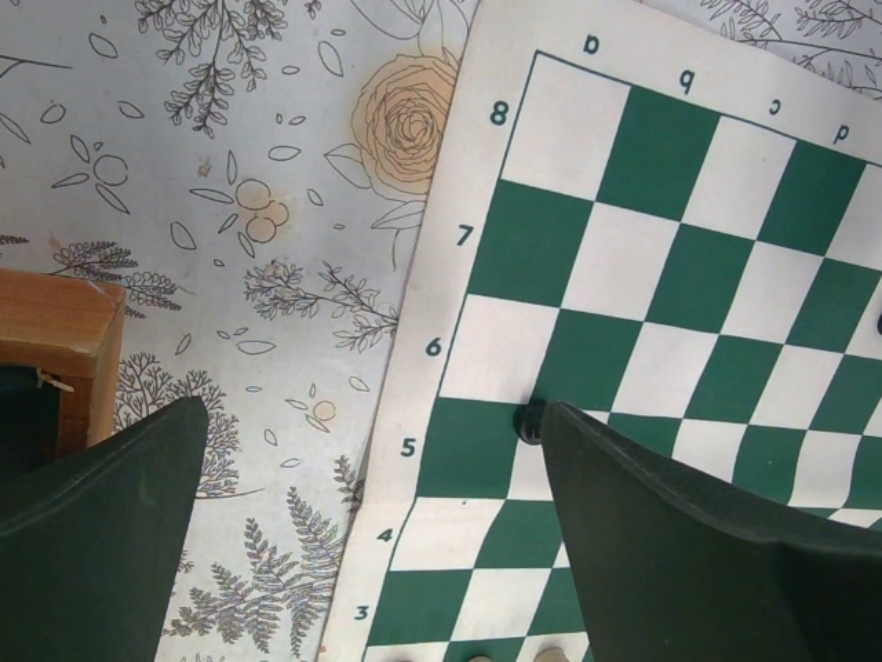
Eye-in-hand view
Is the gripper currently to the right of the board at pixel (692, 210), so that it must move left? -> No
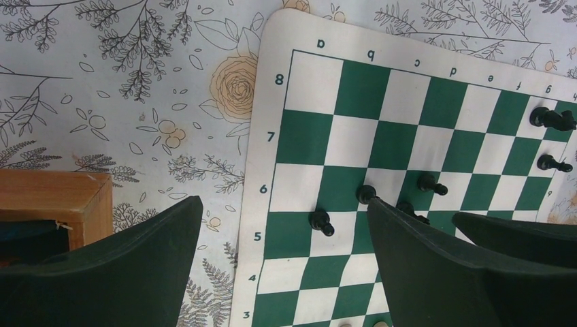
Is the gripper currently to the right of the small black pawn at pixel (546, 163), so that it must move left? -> No
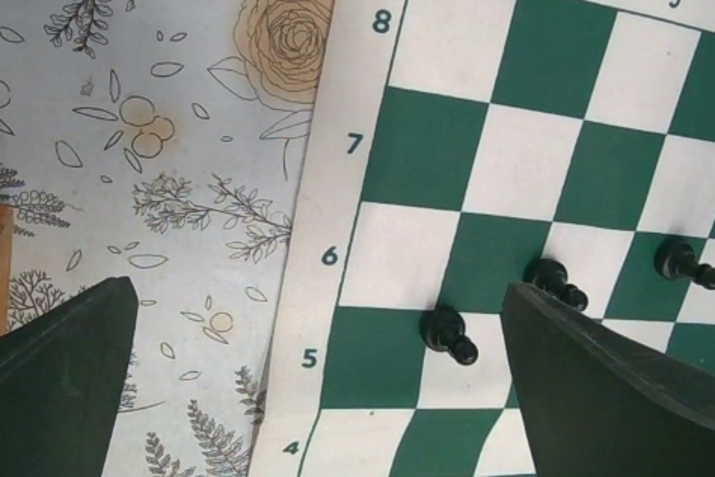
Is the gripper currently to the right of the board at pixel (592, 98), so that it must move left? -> No
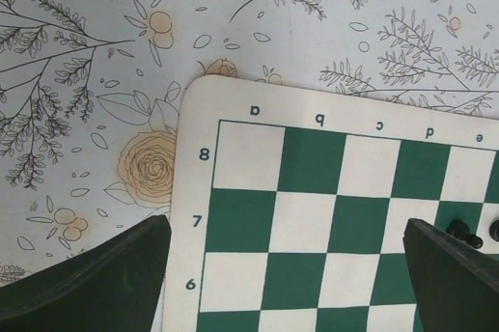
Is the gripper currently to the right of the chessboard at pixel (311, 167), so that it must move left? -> No
